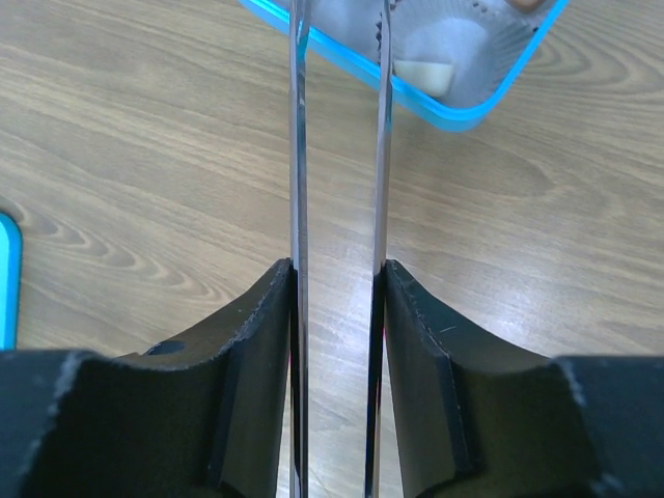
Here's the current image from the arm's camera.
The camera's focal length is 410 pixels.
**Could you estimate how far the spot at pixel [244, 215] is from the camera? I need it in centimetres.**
29.7

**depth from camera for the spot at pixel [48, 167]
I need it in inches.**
13.1

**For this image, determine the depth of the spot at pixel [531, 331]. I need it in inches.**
10.3

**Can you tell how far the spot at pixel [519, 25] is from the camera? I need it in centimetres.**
22.5

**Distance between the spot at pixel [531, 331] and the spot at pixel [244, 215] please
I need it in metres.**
0.212

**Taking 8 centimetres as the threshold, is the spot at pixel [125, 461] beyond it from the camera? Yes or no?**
No.

